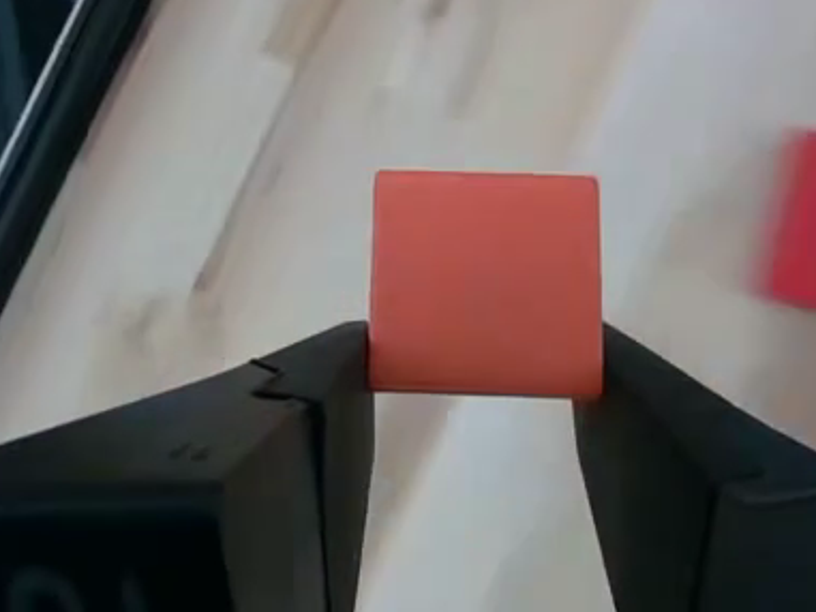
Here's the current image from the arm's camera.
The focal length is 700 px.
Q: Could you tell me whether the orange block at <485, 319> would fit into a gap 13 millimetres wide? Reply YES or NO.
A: NO
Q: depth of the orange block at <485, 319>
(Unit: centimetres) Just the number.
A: 8.8
